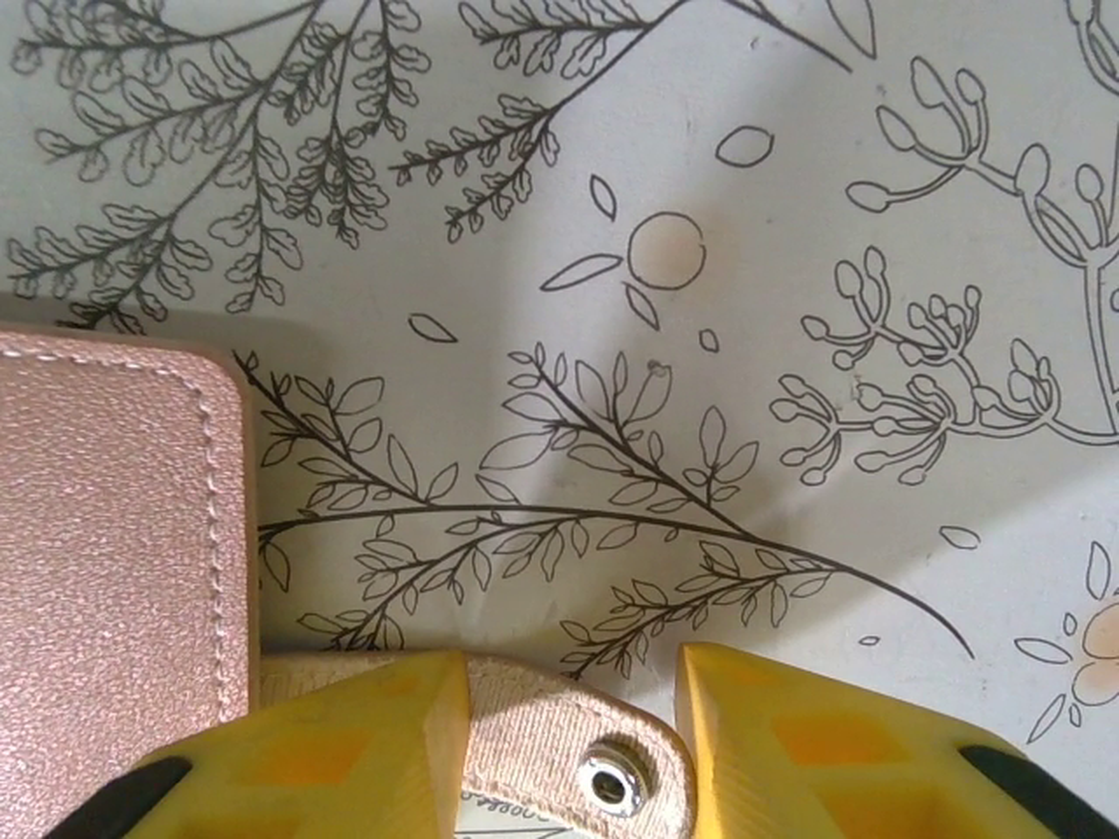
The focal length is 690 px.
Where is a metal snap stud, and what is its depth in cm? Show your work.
Position in the image: (612, 773)
Edges: (580, 762), (648, 795)
Span in the image = √((648 - 580)² + (795 - 762)²) = 76 px
Physical span ≈ 1.0 cm
Distance from the camera = focal length × physical span / span in the image = 690 × 1.0 / 76 = 9.1 cm
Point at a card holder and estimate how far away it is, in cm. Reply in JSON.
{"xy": [130, 645], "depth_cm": 8.5}
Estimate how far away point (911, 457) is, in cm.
9.0
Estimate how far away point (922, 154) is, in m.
0.08
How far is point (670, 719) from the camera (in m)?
0.10
